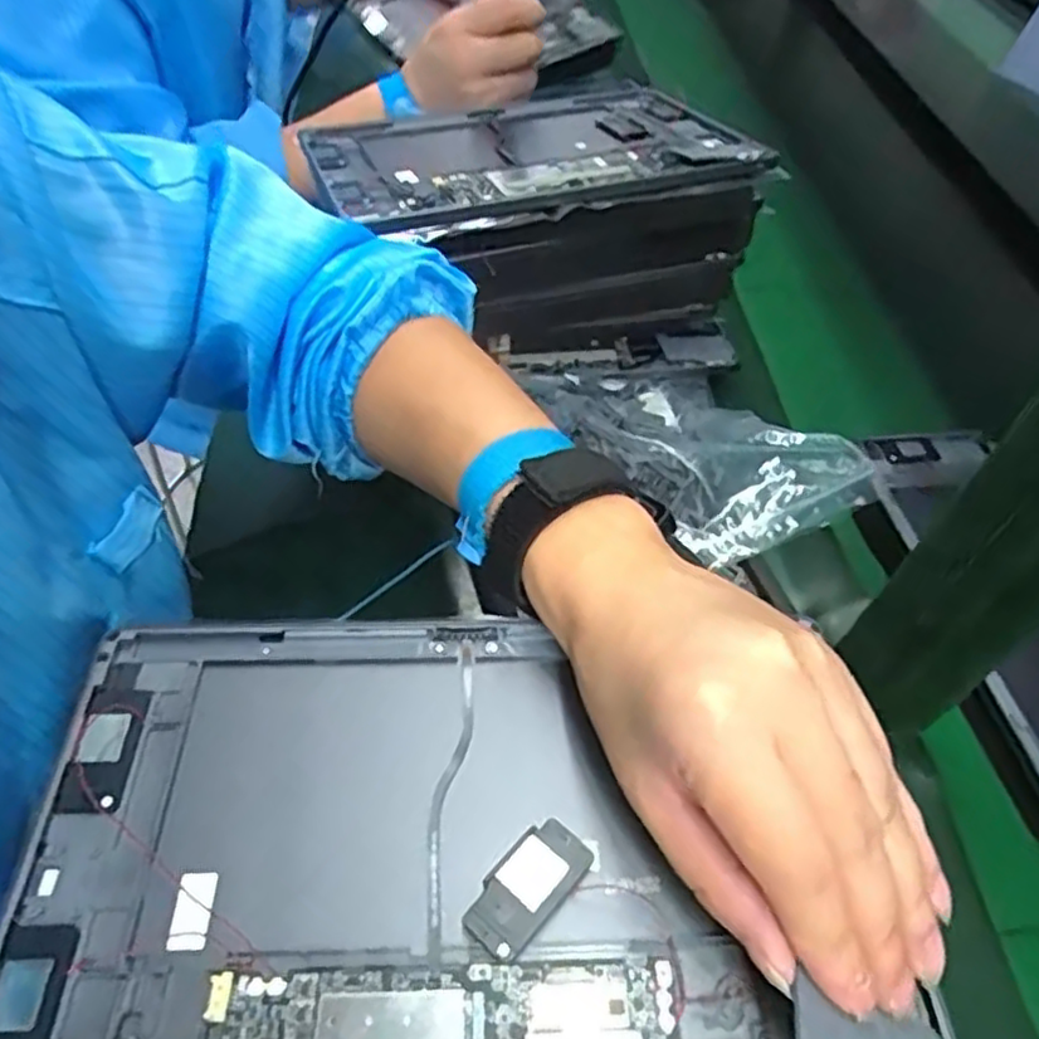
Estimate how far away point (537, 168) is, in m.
0.46
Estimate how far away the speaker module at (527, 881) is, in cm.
22.7
